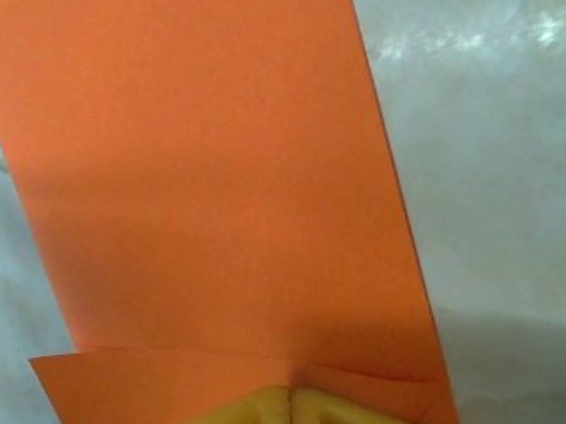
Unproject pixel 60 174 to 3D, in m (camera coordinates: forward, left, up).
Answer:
(0.127, 0.047, 0.008)

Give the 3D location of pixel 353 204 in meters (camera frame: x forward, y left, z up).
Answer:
(0.073, -0.009, 0.001)

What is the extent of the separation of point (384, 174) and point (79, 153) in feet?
0.235

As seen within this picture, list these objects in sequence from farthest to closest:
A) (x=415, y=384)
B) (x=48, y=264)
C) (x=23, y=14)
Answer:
(x=48, y=264)
(x=23, y=14)
(x=415, y=384)

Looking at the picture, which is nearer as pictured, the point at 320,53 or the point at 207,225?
the point at 320,53

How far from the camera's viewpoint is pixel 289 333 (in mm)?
91

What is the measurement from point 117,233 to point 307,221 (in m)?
0.052

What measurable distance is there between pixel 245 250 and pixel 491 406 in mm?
40

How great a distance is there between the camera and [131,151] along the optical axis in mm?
105

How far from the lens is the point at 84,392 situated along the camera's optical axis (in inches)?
5.71

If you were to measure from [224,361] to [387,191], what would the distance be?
0.051 metres

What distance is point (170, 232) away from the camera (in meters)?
0.104

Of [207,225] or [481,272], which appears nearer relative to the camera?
[481,272]

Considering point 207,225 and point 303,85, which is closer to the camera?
point 303,85

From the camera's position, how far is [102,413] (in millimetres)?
142

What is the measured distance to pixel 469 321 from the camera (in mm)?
67

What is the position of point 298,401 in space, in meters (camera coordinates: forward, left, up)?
(0.085, -0.002, -0.026)

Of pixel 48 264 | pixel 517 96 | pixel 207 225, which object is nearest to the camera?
pixel 517 96

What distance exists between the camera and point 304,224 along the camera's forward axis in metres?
0.080

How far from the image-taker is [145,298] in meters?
0.118

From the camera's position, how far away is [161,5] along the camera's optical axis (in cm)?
8.7

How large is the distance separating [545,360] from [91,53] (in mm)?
85
